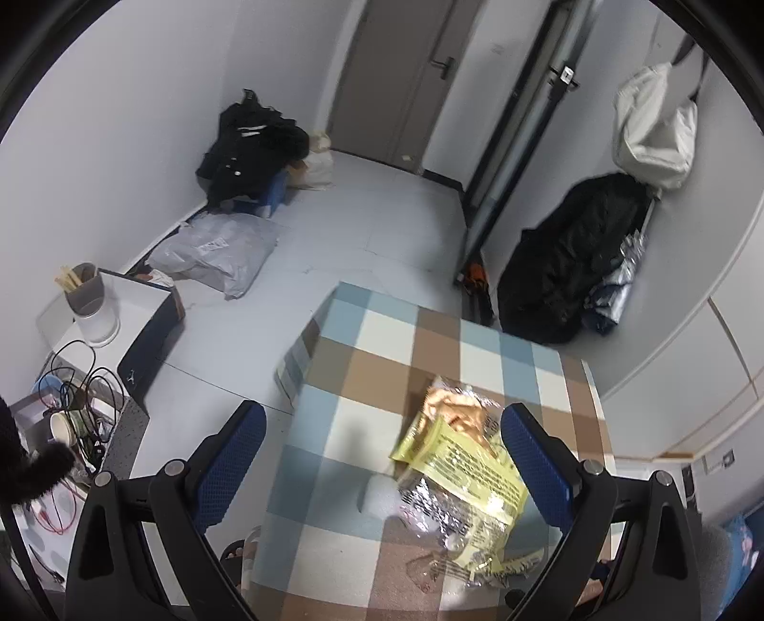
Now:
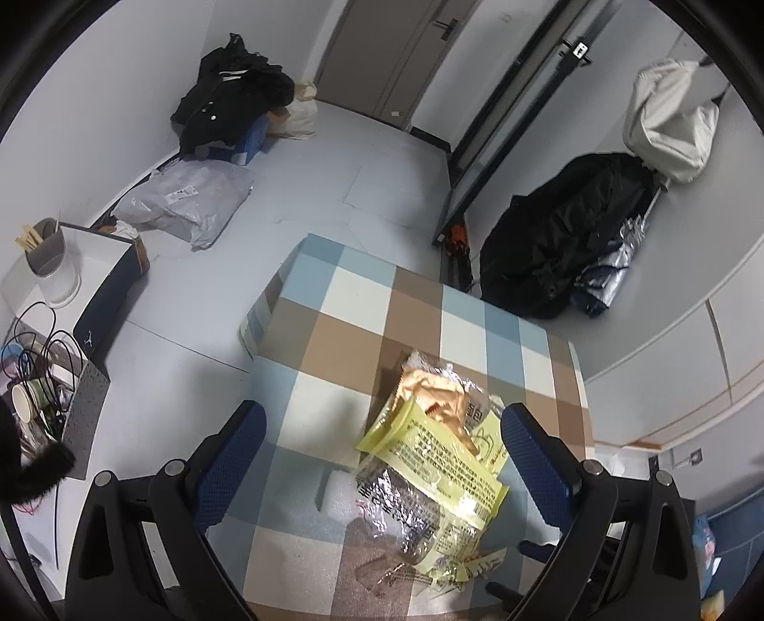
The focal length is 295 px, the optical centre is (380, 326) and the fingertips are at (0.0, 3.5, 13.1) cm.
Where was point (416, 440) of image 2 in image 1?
[446, 451]
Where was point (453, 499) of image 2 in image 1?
[482, 500]
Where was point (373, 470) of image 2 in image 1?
[412, 480]
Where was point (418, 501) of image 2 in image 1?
[453, 503]
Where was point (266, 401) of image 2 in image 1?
[311, 420]
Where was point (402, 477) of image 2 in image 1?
[437, 484]
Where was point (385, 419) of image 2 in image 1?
[415, 433]
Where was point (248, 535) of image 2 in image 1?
[296, 533]
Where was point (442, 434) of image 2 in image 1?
[467, 444]
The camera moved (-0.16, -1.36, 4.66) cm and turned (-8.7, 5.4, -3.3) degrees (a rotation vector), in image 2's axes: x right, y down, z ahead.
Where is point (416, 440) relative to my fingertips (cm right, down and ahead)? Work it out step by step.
In image 1: (446, 451)
Lens distortion: too large to triangulate
Estimated depth ≈ 18.7 cm
Right of the camera ≈ 2.4 cm
Down from the camera ≈ 7.7 cm
Offset = (right, down, depth) − fingertips = (2.4, 7.7, 18.7) − (0.0, 3.5, 13.1) = (2.4, 4.2, 5.6) cm
Between the fingers? no
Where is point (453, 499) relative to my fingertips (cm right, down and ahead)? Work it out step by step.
In image 1: (482, 500)
Lens distortion: too large to triangulate
Estimated depth ≈ 18.1 cm
Right of the camera ≈ 5.2 cm
Down from the camera ≈ 12.5 cm
Offset = (right, down, depth) − fingertips = (5.2, 12.5, 18.1) − (0.0, 3.5, 13.1) = (5.2, 9.0, 5.0) cm
Between the fingers? no
